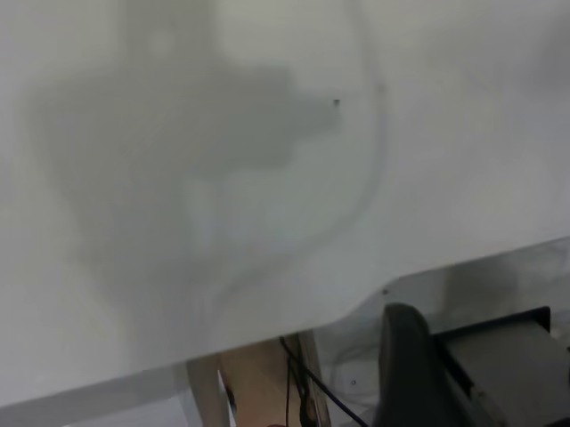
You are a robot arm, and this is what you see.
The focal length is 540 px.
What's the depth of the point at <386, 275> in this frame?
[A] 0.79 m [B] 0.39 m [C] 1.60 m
B

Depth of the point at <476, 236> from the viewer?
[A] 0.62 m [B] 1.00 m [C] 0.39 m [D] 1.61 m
C

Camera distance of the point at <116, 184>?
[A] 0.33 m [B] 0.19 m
A

